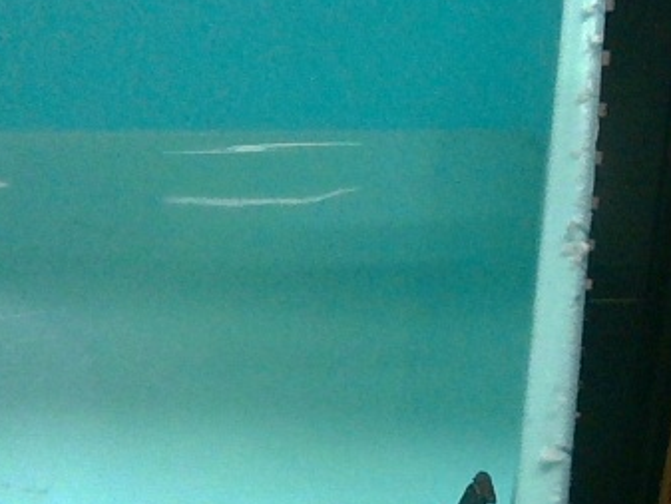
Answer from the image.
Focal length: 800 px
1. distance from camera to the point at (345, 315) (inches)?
7.2 inches
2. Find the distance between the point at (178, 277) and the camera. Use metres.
0.196 metres
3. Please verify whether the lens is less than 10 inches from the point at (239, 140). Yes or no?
Yes
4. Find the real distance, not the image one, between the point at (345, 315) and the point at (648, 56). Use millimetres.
459 millimetres
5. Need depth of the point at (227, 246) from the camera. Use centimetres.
19.6 centimetres
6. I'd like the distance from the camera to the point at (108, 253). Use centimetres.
20.3 centimetres
